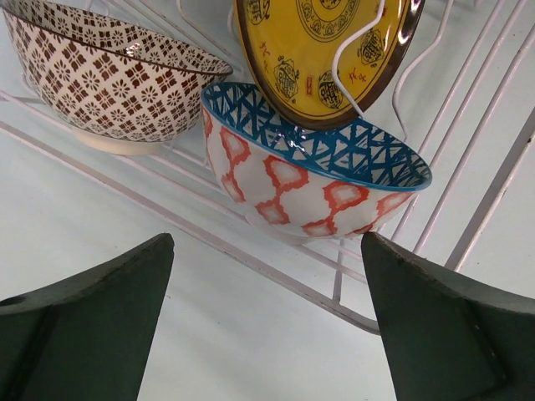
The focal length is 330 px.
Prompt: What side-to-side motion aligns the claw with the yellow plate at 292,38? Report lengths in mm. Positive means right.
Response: 14

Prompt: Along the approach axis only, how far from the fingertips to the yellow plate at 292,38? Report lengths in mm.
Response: 93

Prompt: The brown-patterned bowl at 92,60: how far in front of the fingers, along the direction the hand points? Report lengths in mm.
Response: 64

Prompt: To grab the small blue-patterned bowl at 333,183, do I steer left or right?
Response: right

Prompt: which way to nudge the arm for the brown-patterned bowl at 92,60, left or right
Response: left

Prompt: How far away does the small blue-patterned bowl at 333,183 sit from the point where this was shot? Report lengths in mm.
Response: 119

